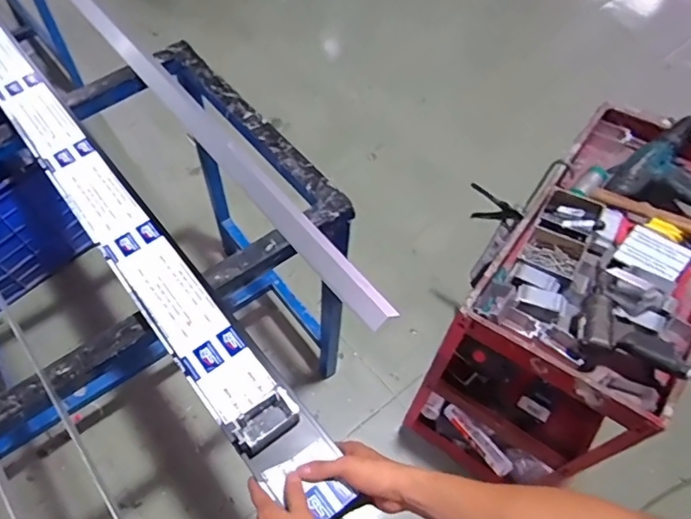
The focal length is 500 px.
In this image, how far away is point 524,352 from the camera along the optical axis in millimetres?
890

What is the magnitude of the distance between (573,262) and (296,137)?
1.410 m

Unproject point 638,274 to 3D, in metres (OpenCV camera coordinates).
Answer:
(0.502, 0.032, 0.955)

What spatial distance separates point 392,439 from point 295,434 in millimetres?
892

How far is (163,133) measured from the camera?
6.385 feet

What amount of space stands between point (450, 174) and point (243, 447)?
1588 mm

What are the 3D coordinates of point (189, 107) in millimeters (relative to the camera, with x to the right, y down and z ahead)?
(-314, -298, 998)

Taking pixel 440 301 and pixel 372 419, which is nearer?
pixel 372 419

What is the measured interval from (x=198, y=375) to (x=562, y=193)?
2.684 feet

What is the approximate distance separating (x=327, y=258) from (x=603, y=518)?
50.4 cm

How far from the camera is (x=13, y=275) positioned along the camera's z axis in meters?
1.517

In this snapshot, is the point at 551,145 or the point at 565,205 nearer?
the point at 565,205

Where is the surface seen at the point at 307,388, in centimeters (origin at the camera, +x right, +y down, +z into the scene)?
(-12.4, 40.5, 153.2)

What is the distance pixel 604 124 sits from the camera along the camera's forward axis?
120.9cm

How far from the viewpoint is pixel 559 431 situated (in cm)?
114.1

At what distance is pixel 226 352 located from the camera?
691 millimetres

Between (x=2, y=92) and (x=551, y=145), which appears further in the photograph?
(x=551, y=145)

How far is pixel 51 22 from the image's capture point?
184.1 cm

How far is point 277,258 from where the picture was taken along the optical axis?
2.798ft

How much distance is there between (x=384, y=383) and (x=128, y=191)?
1.011 metres

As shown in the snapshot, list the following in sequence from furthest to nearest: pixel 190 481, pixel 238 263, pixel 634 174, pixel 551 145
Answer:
pixel 551 145
pixel 190 481
pixel 634 174
pixel 238 263

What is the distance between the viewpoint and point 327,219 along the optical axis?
35.26 inches

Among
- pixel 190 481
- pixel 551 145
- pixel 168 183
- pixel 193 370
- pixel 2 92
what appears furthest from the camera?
pixel 168 183
